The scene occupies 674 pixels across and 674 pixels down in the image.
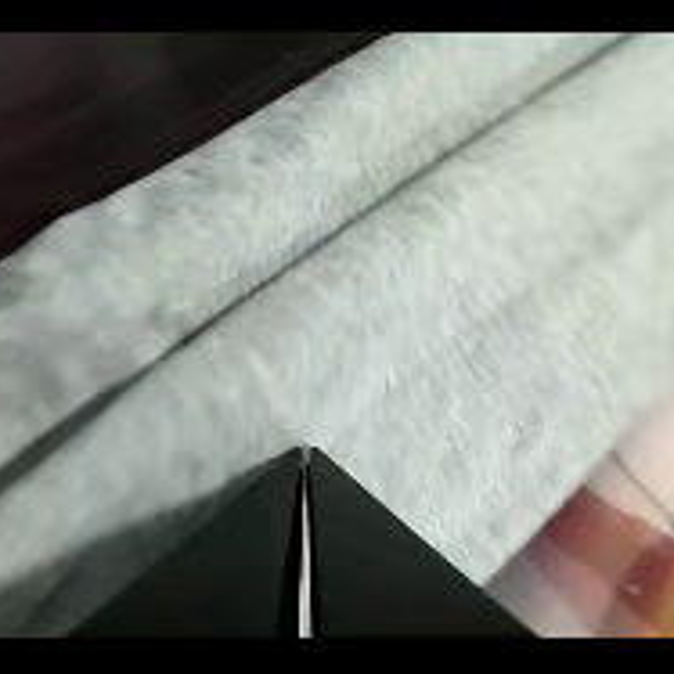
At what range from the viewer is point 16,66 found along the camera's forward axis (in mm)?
127

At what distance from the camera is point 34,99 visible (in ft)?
0.426

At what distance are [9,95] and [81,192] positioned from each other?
0.060 feet

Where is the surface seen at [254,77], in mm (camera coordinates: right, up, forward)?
(-15, 46, 155)

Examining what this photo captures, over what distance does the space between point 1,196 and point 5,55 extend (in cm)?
2.0

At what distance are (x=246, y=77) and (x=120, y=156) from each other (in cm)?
2.9

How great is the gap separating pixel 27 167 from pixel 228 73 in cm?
4.0

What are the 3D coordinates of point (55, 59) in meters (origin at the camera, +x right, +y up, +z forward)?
(-0.043, 0.042, 0.131)

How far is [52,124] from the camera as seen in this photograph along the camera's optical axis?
132mm

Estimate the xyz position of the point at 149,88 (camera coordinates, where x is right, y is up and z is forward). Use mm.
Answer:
(-31, 41, 142)

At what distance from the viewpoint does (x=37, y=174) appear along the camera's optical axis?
0.132m

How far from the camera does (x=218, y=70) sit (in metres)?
0.150

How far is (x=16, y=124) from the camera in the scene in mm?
129

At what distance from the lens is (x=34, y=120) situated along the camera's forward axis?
0.130 metres

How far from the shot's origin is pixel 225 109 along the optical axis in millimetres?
152

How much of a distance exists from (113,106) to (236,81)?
24 millimetres

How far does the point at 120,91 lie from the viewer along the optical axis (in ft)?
0.455
